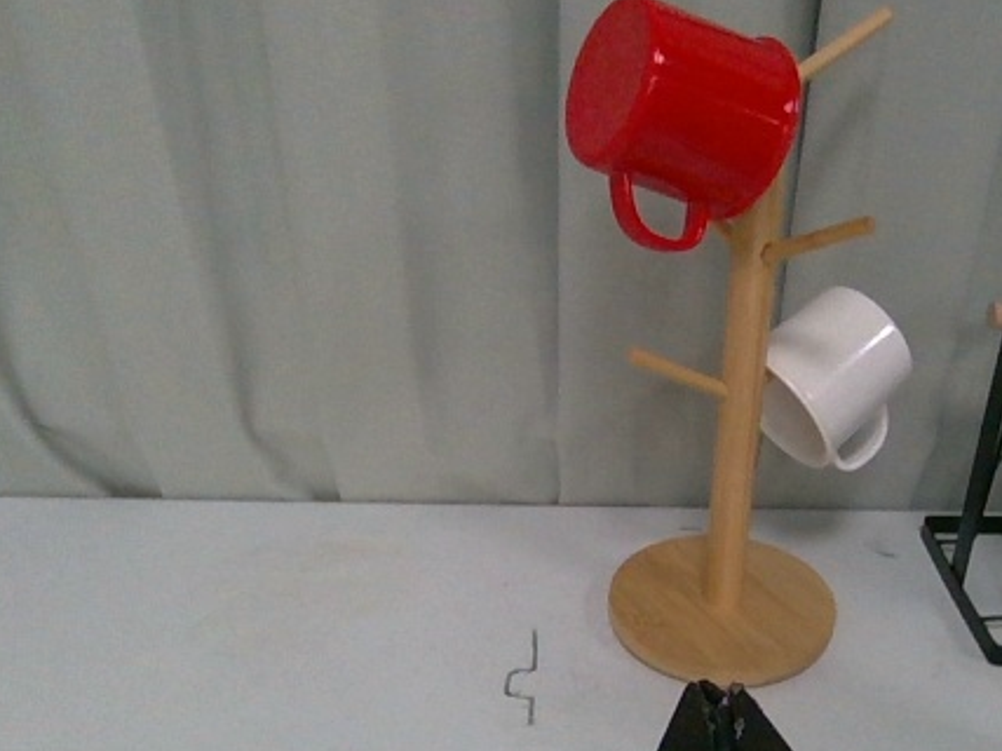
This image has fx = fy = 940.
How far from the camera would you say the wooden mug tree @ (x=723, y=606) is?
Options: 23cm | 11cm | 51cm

51cm

